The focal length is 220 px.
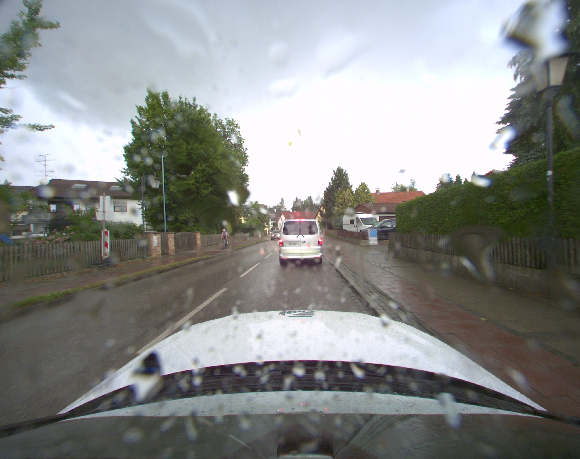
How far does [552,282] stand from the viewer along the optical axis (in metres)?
3.76

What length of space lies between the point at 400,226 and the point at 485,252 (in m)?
5.00

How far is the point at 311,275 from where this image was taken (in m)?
8.62

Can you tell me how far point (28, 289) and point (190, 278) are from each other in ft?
12.2

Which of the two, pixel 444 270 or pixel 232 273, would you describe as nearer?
pixel 444 270

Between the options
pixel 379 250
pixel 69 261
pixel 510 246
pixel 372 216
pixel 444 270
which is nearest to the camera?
pixel 510 246

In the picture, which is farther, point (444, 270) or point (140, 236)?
point (140, 236)

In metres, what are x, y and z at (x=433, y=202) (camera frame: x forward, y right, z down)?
(7.36, 4.71, -0.86)

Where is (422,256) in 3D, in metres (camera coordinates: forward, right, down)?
(8.11, 4.80, 1.05)

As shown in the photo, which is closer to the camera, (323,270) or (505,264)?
(505,264)

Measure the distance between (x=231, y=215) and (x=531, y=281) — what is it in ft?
83.1

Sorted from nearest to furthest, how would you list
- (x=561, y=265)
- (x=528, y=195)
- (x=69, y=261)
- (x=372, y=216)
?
(x=561, y=265) < (x=528, y=195) < (x=69, y=261) < (x=372, y=216)

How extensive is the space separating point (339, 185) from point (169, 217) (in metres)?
25.2

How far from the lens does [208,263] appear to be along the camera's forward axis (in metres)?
10.2

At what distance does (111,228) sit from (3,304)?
5.26 m

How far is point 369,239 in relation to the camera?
16833 mm

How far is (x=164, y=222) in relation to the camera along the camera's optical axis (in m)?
17.4

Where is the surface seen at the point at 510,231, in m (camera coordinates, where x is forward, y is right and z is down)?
(4.70, 4.68, 0.06)

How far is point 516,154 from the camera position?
6063 millimetres

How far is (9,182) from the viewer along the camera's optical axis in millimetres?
17730

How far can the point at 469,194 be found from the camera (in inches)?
226

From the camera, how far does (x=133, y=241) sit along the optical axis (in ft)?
35.3

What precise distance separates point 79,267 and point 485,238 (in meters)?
13.1
